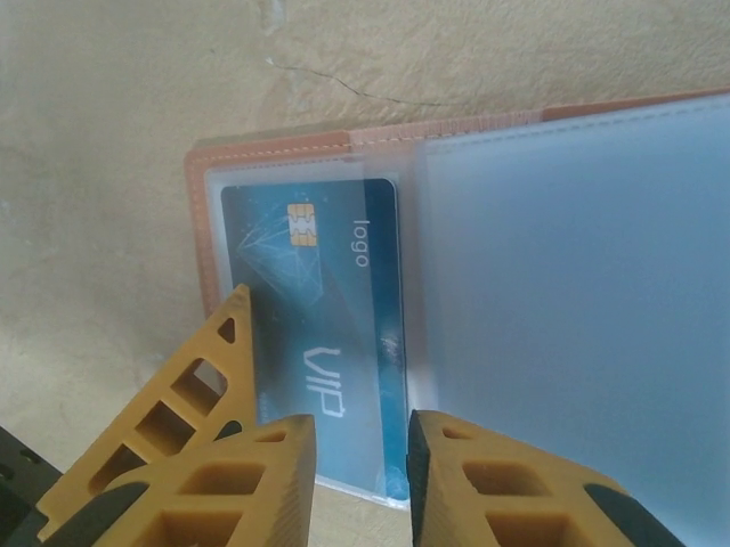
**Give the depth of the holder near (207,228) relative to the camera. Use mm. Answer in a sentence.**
The holder near (207,228) lies at roughly 143 millimetres from the camera.

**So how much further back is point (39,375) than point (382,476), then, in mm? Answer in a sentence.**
The additional distance from the camera to point (39,375), beyond point (382,476), is 106 millimetres.

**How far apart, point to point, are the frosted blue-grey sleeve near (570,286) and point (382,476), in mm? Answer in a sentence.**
The actual distance between the frosted blue-grey sleeve near (570,286) and point (382,476) is close to 74 millimetres.

